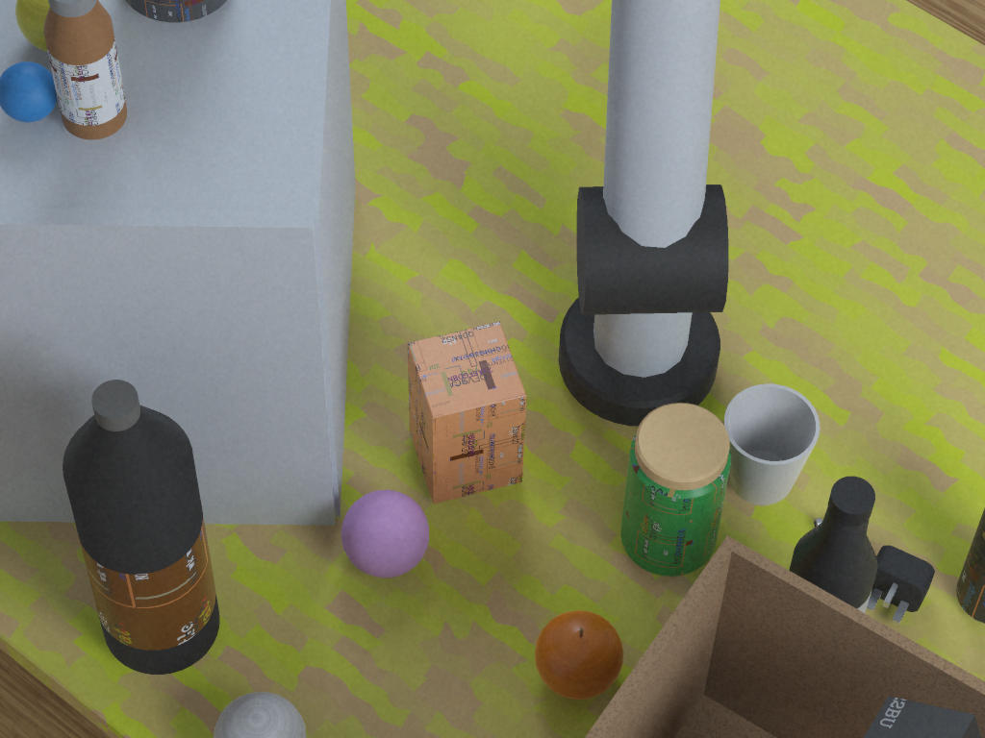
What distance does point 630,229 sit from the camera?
5.916 ft

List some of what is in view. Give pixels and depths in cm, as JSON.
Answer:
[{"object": "cup", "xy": [769, 441], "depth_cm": 192.6}, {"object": "bottle", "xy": [142, 532], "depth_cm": 164.9}]

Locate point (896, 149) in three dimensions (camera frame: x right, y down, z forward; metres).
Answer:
(0.349, -0.189, 2.111)

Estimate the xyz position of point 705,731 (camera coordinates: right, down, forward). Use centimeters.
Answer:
(15.7, 26.7, 180.1)

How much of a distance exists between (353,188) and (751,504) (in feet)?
1.42

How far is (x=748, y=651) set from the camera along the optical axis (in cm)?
172.7

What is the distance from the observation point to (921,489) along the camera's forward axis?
192.3 centimetres

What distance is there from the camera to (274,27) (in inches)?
65.80

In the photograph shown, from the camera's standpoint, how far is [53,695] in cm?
278.0

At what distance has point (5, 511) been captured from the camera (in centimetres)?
188.2

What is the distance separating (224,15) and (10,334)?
264 mm

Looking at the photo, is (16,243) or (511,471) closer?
(16,243)

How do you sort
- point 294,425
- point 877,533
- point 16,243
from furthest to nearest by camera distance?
point 877,533 → point 294,425 → point 16,243

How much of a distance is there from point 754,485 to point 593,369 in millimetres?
161

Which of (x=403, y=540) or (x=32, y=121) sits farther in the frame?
(x=403, y=540)

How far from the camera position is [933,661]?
1.59m

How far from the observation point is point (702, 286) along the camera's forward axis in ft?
5.97

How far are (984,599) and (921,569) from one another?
0.05 m
